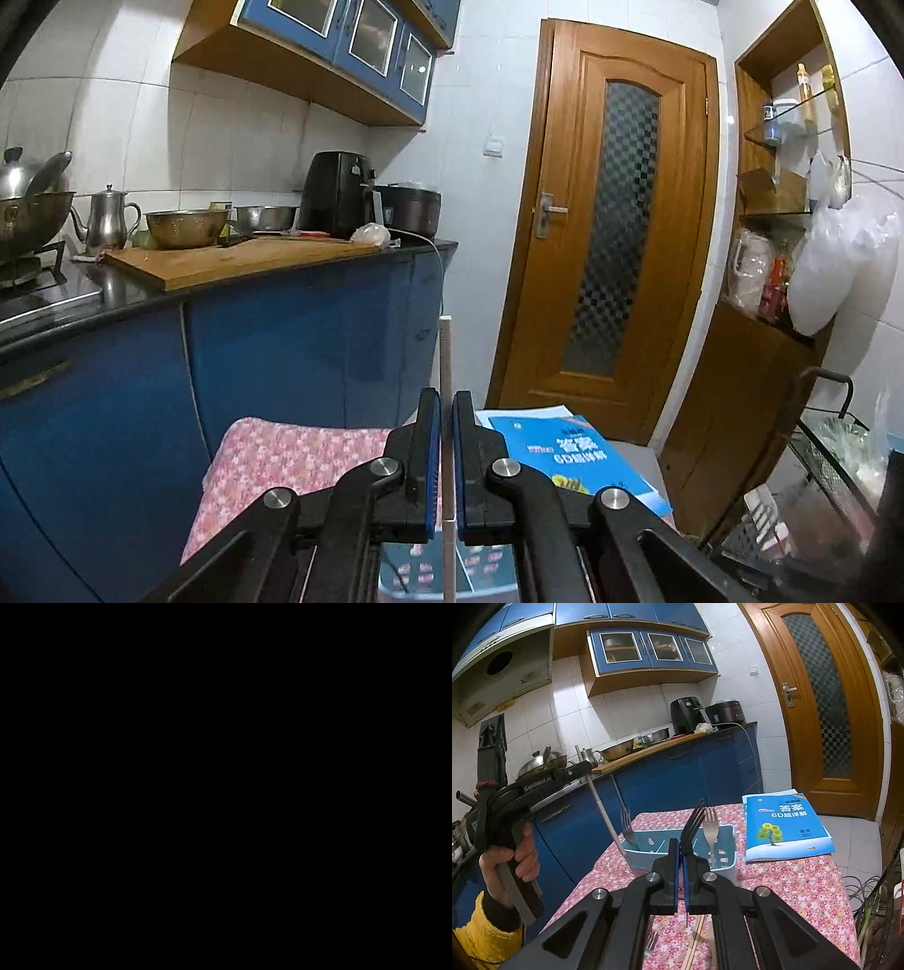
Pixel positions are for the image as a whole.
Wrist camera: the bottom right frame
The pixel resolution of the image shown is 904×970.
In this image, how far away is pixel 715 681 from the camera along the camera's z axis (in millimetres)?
1343

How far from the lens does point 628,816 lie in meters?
0.309

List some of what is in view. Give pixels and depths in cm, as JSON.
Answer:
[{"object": "box", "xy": [635, 858], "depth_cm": 26.6}, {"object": "metal fork", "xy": [651, 941], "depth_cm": 19.8}, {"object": "flowered tablecloth", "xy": [791, 885], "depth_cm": 22.5}, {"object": "blue book", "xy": [782, 826], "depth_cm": 35.0}, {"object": "black fork", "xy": [692, 826], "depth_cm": 11.6}, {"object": "wooden chopstick", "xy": [695, 941], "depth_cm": 18.6}]

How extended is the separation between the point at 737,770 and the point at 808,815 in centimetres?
89.4

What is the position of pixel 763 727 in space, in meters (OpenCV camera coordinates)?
(0.725, -0.610, 1.255)

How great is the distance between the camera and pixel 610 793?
2.238ft

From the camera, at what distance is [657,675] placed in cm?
102.0

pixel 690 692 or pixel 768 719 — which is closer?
pixel 768 719

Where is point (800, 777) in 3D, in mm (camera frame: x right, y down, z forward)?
(940, -169, 1095)

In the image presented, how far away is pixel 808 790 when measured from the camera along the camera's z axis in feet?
3.565

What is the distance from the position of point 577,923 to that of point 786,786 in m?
1.648

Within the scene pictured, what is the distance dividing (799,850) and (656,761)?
0.685 meters

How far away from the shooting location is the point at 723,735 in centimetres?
106.3

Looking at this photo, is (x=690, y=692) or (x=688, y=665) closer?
(x=688, y=665)

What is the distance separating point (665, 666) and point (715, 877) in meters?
1.280

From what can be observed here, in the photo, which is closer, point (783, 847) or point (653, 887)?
point (653, 887)

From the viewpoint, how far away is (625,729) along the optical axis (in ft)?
3.799

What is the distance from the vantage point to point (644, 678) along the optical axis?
1017 mm
